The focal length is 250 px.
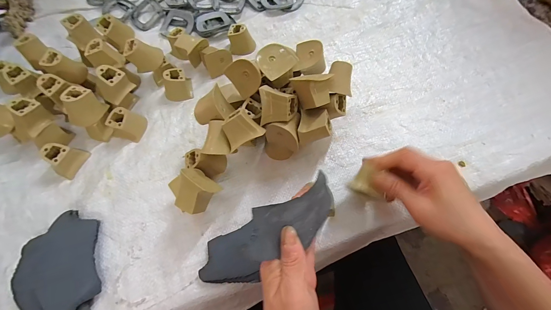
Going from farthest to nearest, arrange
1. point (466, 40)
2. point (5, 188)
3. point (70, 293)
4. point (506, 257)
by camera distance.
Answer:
point (466, 40), point (5, 188), point (70, 293), point (506, 257)

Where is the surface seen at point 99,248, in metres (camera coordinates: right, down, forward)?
(-0.216, 0.115, 0.305)

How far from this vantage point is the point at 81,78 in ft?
1.268

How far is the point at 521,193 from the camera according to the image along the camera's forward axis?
93.2 cm

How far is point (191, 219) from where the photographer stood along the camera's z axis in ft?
1.046

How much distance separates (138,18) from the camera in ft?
1.608

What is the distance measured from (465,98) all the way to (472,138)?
2.78 inches

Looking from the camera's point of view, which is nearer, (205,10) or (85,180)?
(85,180)

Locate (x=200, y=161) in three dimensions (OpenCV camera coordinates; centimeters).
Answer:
(-9.3, 0.8, 30.9)

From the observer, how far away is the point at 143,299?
284mm

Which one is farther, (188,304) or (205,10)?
(205,10)

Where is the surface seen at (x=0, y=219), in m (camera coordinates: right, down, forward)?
(-0.363, 0.085, 0.328)

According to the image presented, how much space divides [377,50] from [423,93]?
0.112 metres

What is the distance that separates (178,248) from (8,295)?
7.51 inches

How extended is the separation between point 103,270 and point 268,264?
0.710 ft

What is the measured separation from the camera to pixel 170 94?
0.402 m

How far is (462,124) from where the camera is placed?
364 mm

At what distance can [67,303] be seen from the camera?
26.2 centimetres

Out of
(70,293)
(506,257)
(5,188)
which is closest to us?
(506,257)

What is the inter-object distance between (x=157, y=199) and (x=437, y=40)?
53.0 cm

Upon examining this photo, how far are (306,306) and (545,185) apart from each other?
1.215 metres

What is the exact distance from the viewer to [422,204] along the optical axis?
9.41 inches

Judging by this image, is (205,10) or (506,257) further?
(205,10)
